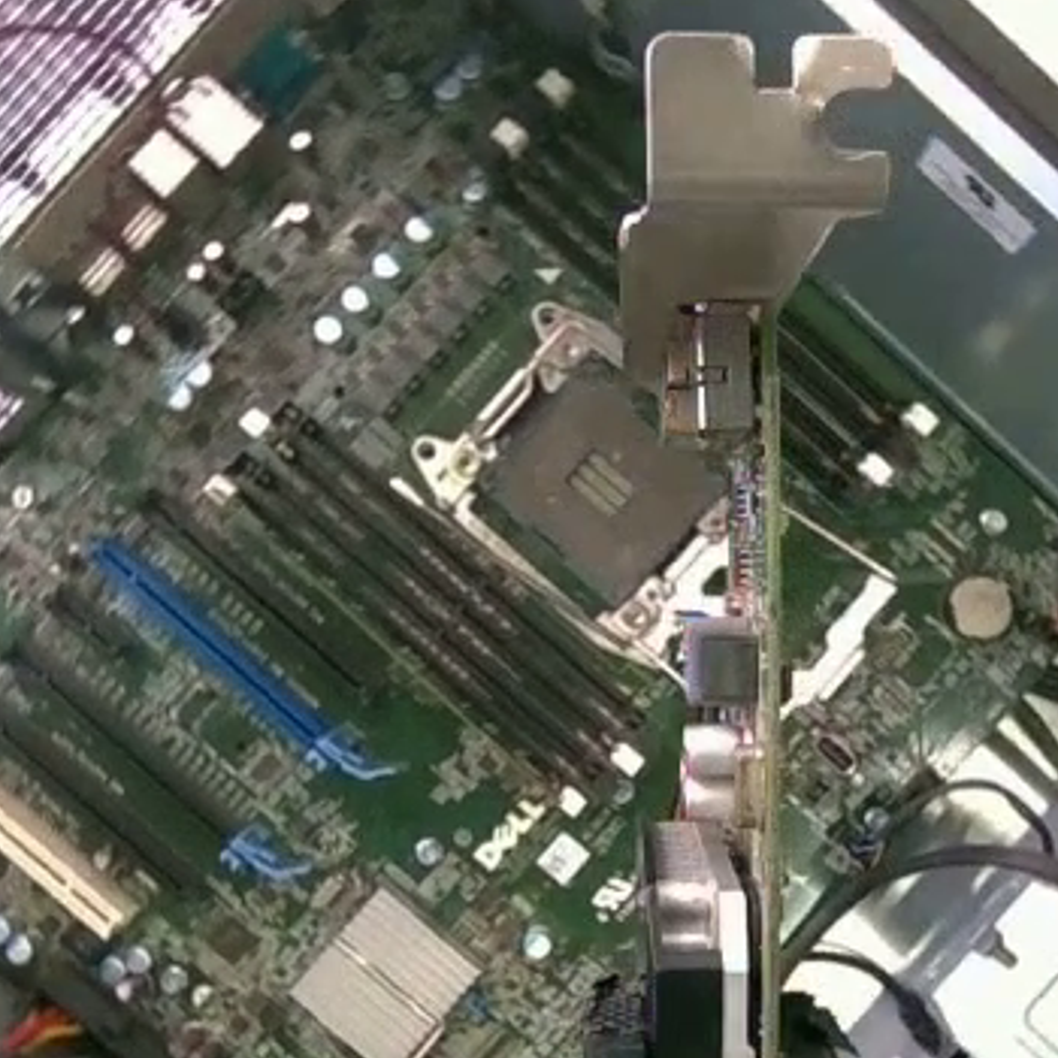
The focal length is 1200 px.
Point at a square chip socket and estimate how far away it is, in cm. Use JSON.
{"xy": [566, 464], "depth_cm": 36.8}
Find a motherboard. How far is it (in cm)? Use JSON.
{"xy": [291, 536], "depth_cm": 36.4}
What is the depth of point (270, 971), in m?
0.37
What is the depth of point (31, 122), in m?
0.30
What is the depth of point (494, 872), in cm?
37.3
